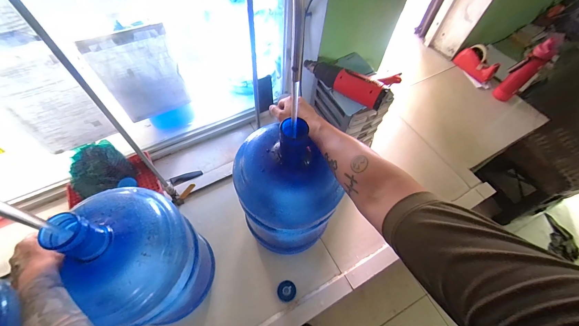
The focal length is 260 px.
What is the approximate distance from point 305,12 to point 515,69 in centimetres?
95.1

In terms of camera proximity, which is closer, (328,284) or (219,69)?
(328,284)

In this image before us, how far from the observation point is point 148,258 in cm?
44.2

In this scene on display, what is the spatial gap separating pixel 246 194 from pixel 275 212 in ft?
0.246

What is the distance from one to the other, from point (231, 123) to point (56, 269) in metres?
0.728

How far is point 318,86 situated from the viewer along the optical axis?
2.837 ft

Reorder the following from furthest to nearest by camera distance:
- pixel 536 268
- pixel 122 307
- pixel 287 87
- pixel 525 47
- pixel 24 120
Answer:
pixel 525 47 → pixel 287 87 → pixel 24 120 → pixel 122 307 → pixel 536 268

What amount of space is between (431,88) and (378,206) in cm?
118.1

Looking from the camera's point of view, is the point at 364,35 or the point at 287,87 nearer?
the point at 364,35

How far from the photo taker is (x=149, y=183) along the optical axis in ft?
2.954

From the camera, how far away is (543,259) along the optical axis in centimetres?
21.2

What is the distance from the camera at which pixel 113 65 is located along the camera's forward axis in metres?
0.665

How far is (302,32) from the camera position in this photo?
0.800 meters

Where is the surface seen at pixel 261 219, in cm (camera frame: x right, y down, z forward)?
(-6.0, 12.0, 54.4)

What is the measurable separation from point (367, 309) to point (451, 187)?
0.798 m

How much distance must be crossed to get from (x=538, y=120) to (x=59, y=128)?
1.948 m

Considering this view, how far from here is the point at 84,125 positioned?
0.751 m

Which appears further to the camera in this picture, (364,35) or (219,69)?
(219,69)

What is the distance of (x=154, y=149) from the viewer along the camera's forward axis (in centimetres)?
93.1

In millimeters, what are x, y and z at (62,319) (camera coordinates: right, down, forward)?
(-269, 185, 304)

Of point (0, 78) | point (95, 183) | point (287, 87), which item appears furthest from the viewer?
point (287, 87)

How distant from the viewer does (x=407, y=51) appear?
4.682 feet

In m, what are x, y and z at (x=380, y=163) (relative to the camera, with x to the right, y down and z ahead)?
(0.127, 0.000, 0.356)
